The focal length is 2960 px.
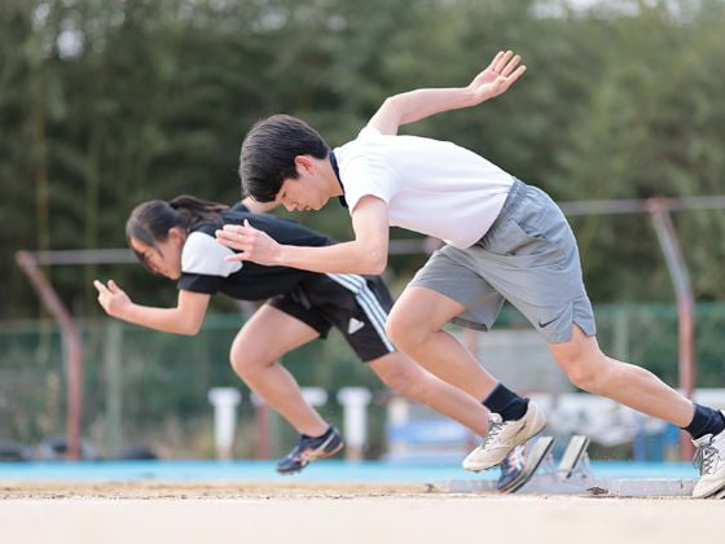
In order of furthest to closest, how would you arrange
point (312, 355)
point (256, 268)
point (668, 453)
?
point (312, 355)
point (668, 453)
point (256, 268)

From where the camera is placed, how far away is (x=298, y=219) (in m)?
28.8

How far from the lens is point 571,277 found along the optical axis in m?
8.83

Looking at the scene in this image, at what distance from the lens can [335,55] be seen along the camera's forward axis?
31.4 metres

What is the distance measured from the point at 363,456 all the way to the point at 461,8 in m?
8.28

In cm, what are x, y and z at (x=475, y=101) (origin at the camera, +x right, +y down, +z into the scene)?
(38, -57, 988)

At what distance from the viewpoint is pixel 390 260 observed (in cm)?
3120

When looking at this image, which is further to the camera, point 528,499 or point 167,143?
point 167,143

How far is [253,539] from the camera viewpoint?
6113 mm

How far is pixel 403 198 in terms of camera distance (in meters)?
8.57

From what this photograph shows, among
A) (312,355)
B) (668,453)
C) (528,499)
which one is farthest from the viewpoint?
(312,355)

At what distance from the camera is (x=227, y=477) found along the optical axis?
18.3 meters

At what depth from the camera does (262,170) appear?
847 cm

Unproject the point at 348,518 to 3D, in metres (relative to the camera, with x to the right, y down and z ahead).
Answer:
(-0.03, 0.53, 6.41)

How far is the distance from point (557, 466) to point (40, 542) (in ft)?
15.5

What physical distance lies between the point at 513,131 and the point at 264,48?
2.87m

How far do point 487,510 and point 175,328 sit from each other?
4319mm

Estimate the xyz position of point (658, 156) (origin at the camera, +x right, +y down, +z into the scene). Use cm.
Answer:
(305, -119, 3053)

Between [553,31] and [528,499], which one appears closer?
[528,499]

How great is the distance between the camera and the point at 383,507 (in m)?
6.73

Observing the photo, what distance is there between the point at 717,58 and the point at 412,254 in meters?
3.73

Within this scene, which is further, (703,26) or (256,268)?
(703,26)

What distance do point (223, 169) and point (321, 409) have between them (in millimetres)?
6971
